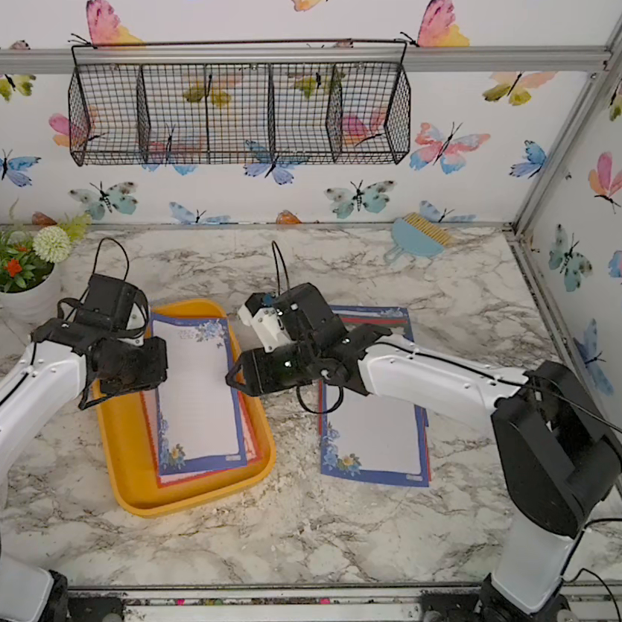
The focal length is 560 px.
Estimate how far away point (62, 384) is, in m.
0.572
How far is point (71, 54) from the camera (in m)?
0.925
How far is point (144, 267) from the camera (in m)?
1.162
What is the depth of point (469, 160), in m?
1.150
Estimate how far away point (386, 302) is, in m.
1.108
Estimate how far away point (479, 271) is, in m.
1.160
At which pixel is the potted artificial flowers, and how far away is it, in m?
(20, 268), 0.964 m
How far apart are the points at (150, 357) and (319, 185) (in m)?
0.601
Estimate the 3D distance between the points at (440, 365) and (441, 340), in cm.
50.6
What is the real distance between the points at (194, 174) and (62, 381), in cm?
69.1
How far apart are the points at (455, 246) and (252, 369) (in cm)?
64.8
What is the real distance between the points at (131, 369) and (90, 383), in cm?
12.0
